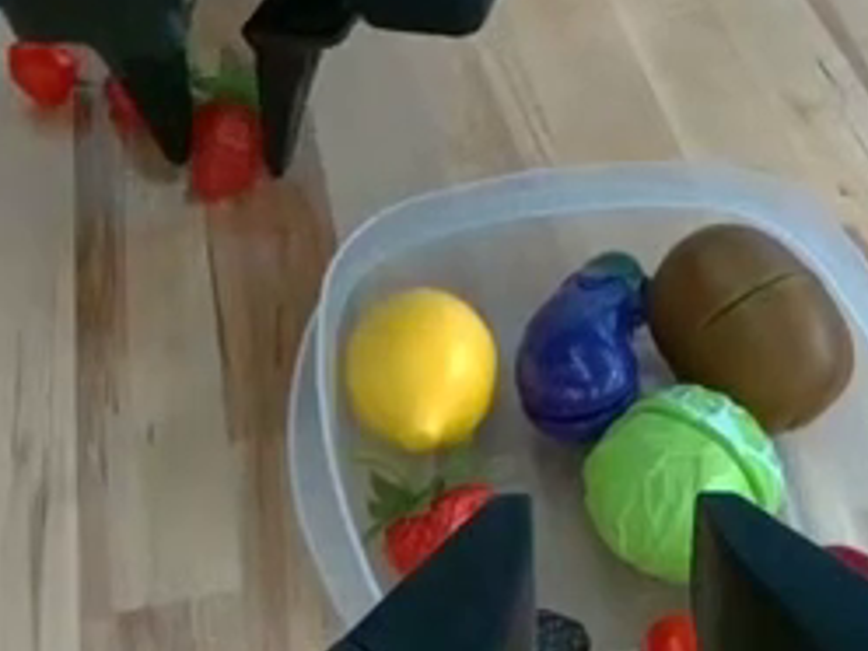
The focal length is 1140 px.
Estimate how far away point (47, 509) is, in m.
0.32
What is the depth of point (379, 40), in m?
0.47
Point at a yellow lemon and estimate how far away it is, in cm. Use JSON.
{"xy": [425, 369], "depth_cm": 31.1}
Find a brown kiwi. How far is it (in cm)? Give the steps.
Location: (750, 323)
Opposite edges: (658, 267), (848, 379)
Size in the image = sqrt((848 - 658)^2 + (379 - 267)^2) = 221 px
Real size ≈ 6.3 cm
Distance = focal length * real size / size in the image = 1140 * 6.3 / 221 = 32.5 cm
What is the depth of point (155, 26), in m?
0.29
